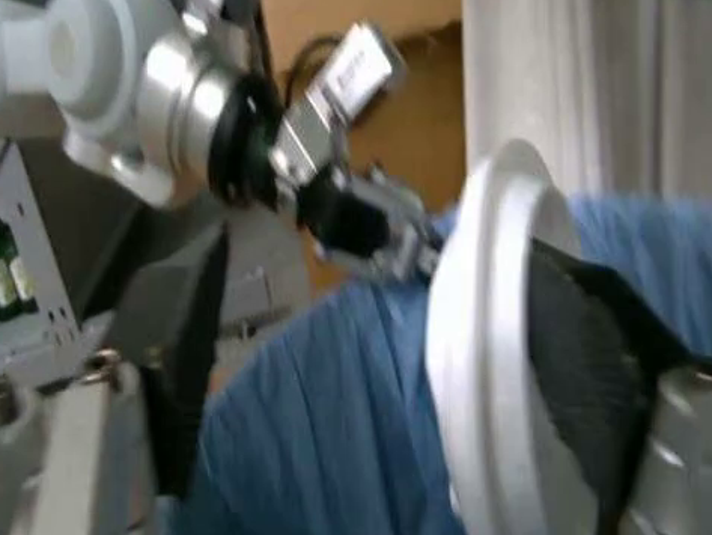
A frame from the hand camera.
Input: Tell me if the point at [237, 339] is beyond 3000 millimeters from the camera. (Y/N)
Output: N
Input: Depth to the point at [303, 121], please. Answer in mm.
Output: Maybe 279 millimeters.
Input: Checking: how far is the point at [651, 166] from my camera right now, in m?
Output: Looks like 0.686 meters.
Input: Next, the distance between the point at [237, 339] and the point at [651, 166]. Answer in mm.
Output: 751 millimeters or so.
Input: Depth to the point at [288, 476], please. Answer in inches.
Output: That's 9.8 inches.
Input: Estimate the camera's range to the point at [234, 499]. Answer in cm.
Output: About 23.4 centimeters.
